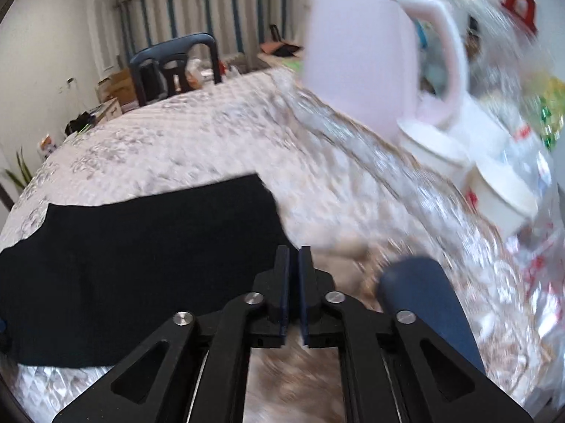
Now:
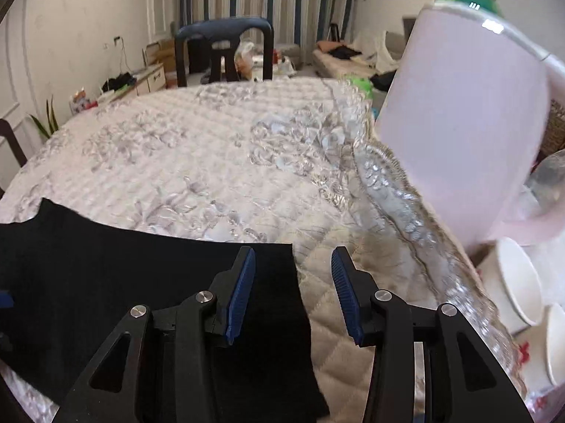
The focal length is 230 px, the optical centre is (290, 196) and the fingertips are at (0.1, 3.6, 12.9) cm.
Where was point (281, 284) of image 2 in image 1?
[254, 200]
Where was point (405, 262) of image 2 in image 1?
[341, 159]
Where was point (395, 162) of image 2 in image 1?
[314, 96]
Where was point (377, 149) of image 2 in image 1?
[301, 93]
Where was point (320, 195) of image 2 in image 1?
[274, 144]
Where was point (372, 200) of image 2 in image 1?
[307, 128]
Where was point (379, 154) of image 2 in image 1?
[303, 96]
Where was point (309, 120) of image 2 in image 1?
[257, 101]
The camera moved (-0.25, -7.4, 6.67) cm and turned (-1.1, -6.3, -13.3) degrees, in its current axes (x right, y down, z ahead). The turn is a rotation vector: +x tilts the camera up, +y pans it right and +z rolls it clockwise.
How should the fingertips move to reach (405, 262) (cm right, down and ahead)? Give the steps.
In image 1: (341, 159)
Lens distortion: too large to triangulate
Depth ~ 15.6 cm
Right of the camera ~ 9.0 cm
Down from the camera ~ 5.2 cm
Offset = (right, down, depth) - fingertips = (9.0, 5.2, 15.6) - (0.1, 3.6, 12.9) = (8.9, 1.6, 2.7) cm
If I closed now, would that point be between the fingertips? no
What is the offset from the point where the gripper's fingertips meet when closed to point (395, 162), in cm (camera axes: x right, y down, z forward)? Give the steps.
In image 1: (314, 96)
Lens distortion: too large to triangulate
Depth ~ 14.7 cm
Right of the camera ~ 7.4 cm
Down from the camera ~ -2.3 cm
Offset = (right, down, depth) - fingertips = (7.4, -2.3, 14.7) - (0.1, 3.6, 12.9) = (7.3, -5.9, 1.8) cm
If I closed now, would that point be between the fingertips? no
